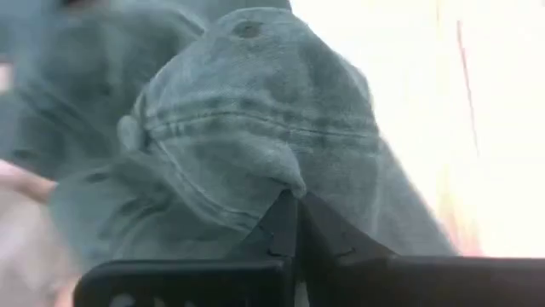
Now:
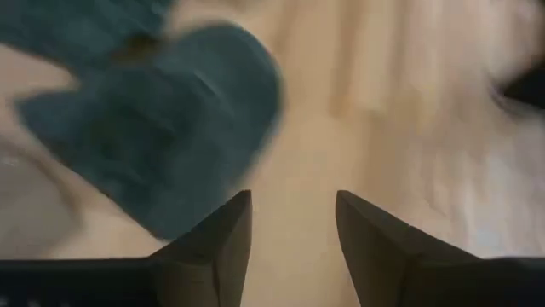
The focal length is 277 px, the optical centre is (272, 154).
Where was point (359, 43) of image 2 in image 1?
out of view
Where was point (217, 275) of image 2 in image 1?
on the gripper
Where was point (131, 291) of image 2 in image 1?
on the gripper
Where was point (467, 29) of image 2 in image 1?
out of view
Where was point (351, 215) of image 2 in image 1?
on the gripper
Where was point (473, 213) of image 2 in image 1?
out of view
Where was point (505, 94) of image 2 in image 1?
out of view
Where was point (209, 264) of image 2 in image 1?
on the gripper
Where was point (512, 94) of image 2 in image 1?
out of view
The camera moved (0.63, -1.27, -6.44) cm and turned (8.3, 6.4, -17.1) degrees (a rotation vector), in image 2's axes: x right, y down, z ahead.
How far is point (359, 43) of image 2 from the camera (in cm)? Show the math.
Match in image 1: out of view, so can't triangulate
Depth by eye ≈ 34.9 cm
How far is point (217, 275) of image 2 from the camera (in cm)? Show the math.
Match in image 1: it moves with the camera, so can't triangulate
Depth by eye ≈ 5.9 cm
